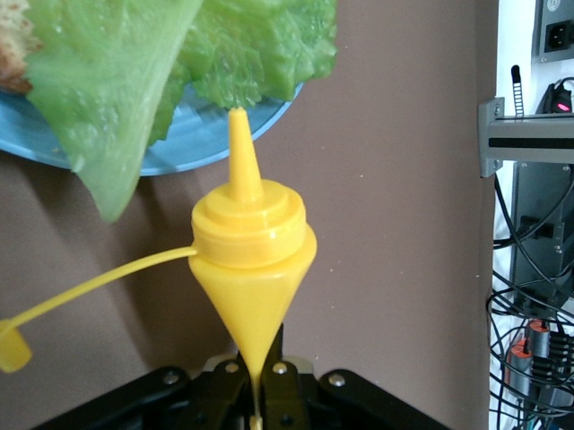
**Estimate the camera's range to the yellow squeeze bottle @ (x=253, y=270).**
~10.8 centimetres

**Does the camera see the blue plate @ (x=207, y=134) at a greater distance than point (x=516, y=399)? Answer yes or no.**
no

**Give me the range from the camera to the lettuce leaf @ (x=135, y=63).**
~10.6 centimetres

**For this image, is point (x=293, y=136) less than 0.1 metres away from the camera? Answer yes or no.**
no

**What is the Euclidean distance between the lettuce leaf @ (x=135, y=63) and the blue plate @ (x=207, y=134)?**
~6.0 centimetres

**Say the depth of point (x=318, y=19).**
~17.1 centimetres

